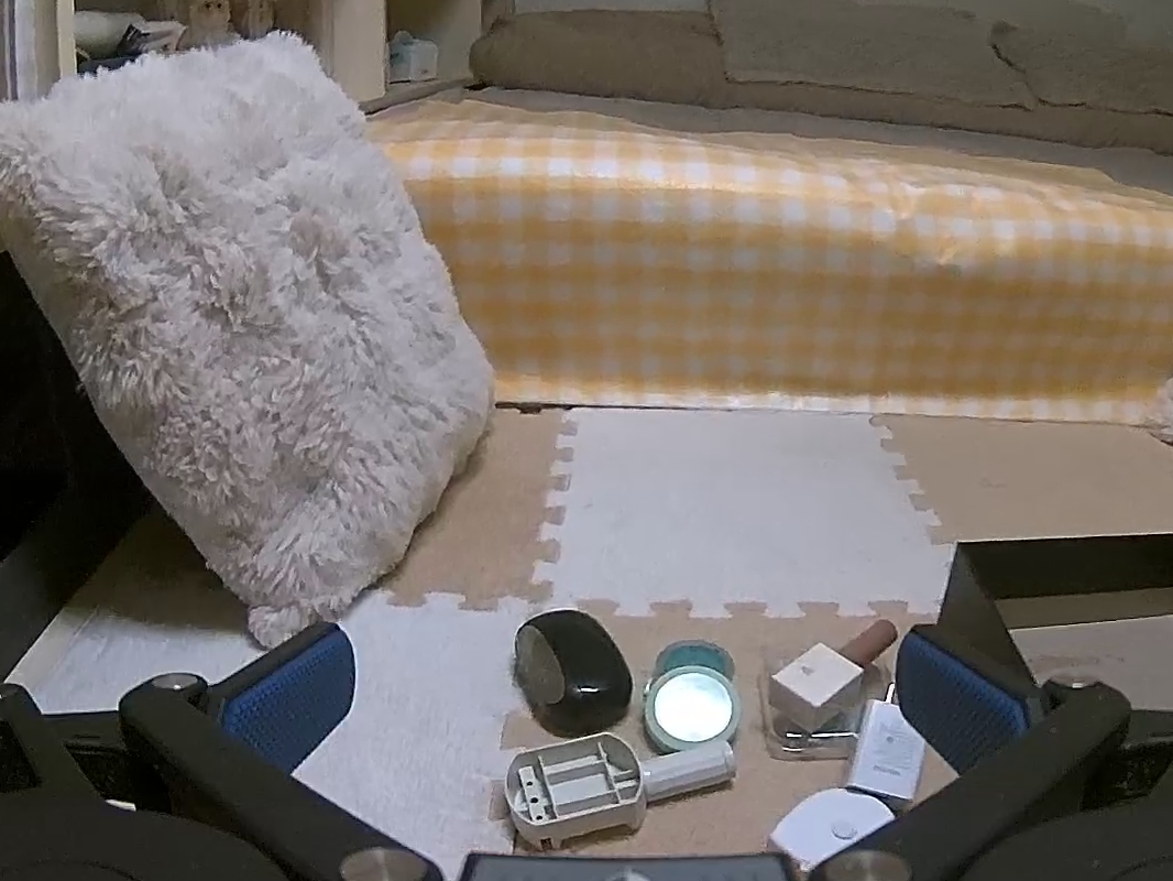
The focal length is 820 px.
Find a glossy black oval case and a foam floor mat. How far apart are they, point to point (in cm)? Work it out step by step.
Glossy black oval case: at (573, 672), depth ≈ 41.1 cm
Foam floor mat: at (737, 504), depth ≈ 61.1 cm
Offset across the image ≈ 13.1 cm
Depth offset = 61.1 − 41.1 = 20.0 cm
Distance = √(offset across the image² + depth offset²) = √(13.1² + 20.0²) = 23.9 cm
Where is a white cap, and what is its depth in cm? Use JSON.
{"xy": [811, 693], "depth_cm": 38.3}
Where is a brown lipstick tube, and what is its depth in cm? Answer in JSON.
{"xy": [868, 639], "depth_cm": 42.2}
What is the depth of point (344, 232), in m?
0.493
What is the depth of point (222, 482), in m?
0.414
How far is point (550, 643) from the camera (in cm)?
42.7
